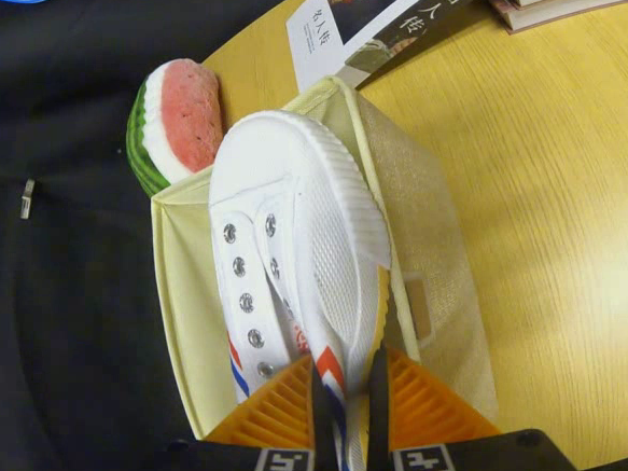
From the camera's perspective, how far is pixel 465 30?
28.6 centimetres

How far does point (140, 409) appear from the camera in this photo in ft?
2.480

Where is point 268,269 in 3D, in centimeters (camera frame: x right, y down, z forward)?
(-1.9, 1.6, 14.5)

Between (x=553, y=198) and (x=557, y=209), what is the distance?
1.1cm

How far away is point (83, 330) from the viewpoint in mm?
745

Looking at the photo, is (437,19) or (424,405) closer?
(424,405)

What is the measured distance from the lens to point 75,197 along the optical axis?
0.831 m

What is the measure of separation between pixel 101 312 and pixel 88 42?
0.736 metres

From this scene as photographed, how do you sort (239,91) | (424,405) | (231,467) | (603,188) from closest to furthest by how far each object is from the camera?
(231,467) < (424,405) < (603,188) < (239,91)

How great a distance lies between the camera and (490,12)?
265mm

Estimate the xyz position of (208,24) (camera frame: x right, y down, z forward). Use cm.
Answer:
(-21.6, -45.3, 53.9)

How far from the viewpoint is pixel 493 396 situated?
252mm

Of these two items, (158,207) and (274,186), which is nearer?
(274,186)

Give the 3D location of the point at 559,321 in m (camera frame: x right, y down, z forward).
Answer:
(0.200, 0.087, 0.234)

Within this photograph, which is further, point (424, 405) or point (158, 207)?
point (158, 207)

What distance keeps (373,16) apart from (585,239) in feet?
0.975

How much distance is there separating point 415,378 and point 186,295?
20.2cm

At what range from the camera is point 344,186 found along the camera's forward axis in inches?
4.98

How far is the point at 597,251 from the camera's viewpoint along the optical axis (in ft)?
0.715

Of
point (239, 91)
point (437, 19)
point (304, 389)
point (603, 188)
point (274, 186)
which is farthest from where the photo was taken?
point (239, 91)

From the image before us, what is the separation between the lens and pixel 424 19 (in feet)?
0.799

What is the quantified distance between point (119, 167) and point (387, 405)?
0.969m

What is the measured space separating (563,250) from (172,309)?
0.318 meters
